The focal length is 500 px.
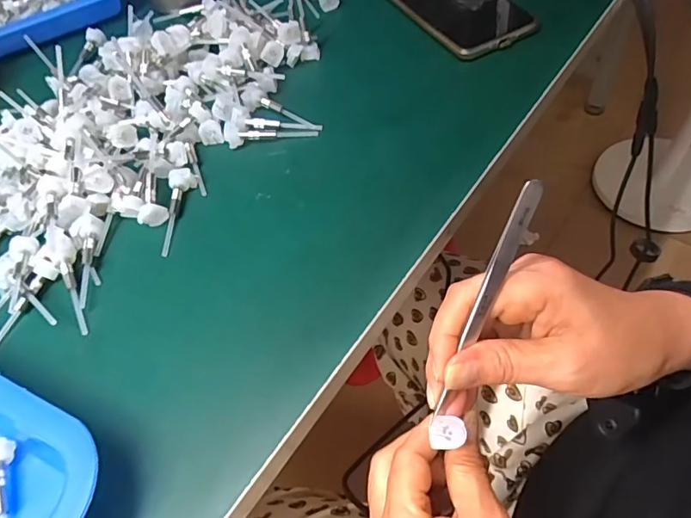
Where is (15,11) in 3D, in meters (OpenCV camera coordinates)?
(-0.335, -0.251, 0.521)

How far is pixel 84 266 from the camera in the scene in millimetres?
327

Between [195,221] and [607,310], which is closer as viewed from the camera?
[607,310]

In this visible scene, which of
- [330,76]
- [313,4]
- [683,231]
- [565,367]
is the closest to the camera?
[565,367]

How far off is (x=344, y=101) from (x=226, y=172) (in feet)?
0.366

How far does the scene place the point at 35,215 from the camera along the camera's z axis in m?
0.355

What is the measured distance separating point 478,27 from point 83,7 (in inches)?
20.97

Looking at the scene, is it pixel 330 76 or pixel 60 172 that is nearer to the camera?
pixel 60 172

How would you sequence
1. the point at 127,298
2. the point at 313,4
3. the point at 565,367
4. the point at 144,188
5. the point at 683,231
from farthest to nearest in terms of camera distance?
the point at 683,231
the point at 313,4
the point at 144,188
the point at 127,298
the point at 565,367

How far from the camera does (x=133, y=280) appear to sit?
322 millimetres

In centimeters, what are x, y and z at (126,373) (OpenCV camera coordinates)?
(-12.1, 6.4, 28.3)

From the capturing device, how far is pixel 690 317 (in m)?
0.249

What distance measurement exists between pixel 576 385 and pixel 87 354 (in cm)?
26.4

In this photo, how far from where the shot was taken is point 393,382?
59.7cm

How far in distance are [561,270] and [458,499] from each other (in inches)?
4.80

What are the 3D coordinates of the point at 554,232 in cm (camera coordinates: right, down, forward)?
(47.9, -6.0, 112.8)

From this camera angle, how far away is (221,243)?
32.8cm

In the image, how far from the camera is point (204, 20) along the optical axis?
437 mm

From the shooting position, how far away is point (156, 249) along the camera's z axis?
0.334m

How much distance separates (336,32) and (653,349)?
14.85 inches

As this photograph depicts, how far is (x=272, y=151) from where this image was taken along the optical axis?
374mm

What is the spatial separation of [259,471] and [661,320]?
21.0 centimetres
